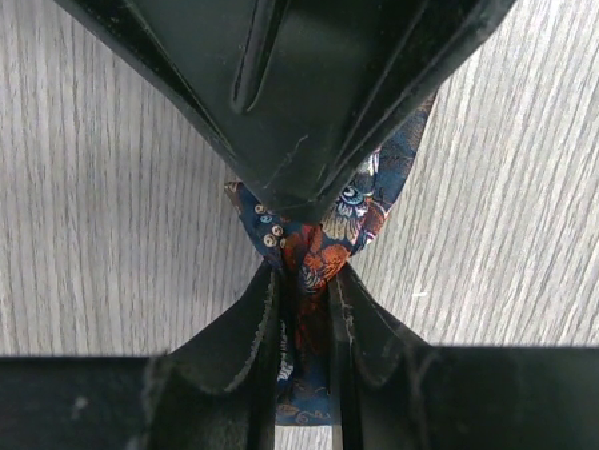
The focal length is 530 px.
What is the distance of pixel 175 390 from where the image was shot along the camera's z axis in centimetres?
4.0

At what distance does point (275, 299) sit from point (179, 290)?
5.6 centimetres

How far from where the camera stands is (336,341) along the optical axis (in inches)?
3.60

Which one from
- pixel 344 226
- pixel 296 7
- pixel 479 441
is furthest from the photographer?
pixel 344 226

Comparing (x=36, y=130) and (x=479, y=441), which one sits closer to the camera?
(x=479, y=441)

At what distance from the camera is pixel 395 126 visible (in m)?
0.079

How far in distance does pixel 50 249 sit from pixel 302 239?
7.9 cm

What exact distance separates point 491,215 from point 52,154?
0.399ft

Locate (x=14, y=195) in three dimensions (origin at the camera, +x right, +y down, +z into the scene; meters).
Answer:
(-0.080, -0.008, 0.149)

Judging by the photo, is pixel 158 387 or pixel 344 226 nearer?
pixel 158 387

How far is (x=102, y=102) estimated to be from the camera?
0.449ft

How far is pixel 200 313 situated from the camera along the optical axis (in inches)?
6.40

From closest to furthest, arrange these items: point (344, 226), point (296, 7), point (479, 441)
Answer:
point (479, 441) → point (296, 7) → point (344, 226)

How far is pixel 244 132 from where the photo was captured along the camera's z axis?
0.094m

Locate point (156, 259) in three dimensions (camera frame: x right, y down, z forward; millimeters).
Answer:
(-42, 10, 155)

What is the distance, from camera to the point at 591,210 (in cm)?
14.2

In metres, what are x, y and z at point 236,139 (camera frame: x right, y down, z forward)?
(-0.011, -0.016, 0.096)

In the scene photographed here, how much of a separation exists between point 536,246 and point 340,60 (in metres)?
0.100

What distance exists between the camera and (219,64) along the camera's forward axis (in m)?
0.082

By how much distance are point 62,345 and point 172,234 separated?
0.056 meters

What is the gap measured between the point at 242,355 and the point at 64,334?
0.109m

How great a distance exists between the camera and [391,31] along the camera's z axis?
6.9 cm
